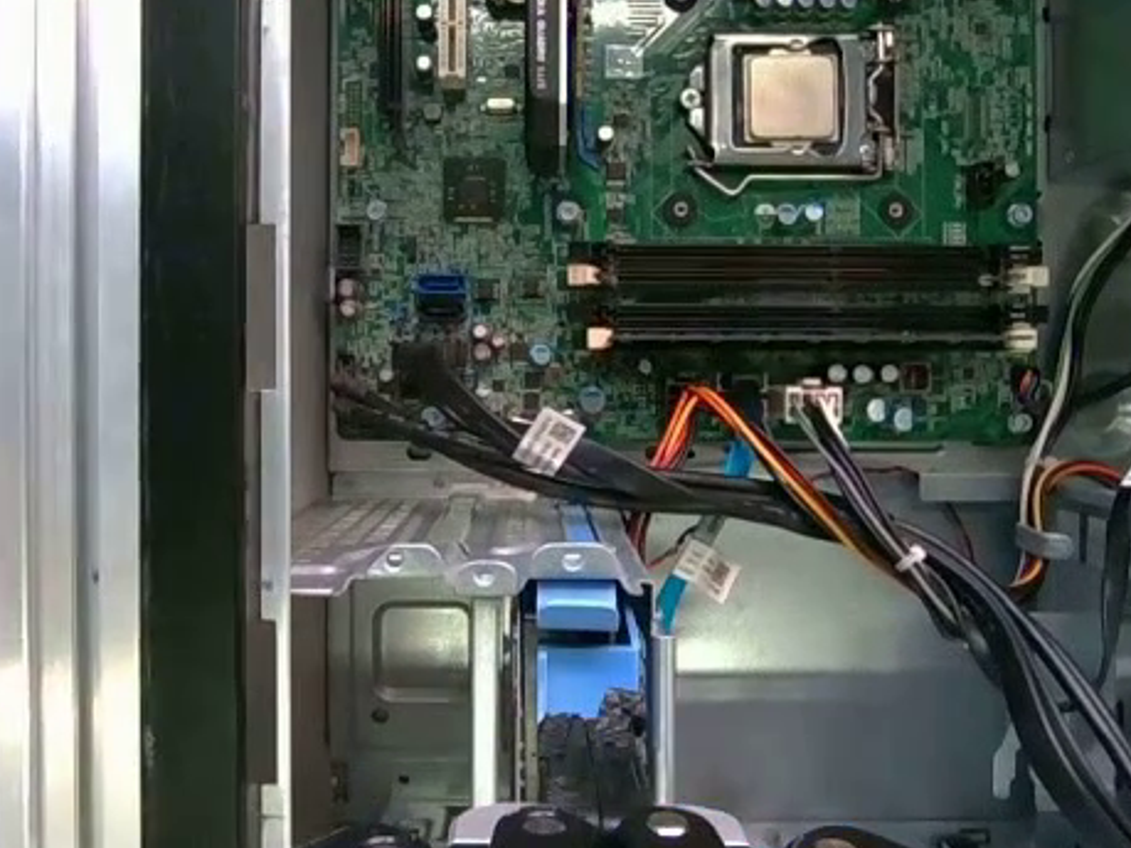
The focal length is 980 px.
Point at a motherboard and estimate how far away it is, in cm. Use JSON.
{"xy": [688, 30], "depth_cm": 33.8}
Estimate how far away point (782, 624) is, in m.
0.355
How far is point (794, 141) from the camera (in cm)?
33.2
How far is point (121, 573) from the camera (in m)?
0.357
